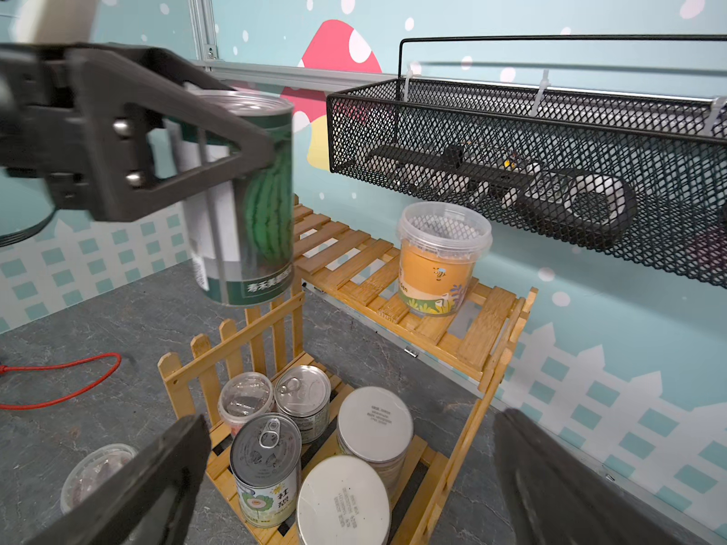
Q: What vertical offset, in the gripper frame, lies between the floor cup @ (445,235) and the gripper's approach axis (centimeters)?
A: Up by 0.5 centimetres
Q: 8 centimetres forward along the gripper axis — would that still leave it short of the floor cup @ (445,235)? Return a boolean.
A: True
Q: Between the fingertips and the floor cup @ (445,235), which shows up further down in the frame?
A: The fingertips
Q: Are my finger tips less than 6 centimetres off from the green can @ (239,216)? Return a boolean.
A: False
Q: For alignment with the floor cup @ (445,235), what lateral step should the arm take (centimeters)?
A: Right by 6.9 centimetres
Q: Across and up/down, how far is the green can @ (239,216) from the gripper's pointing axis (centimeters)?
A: Left by 6.8 centimetres, then up by 3.0 centimetres
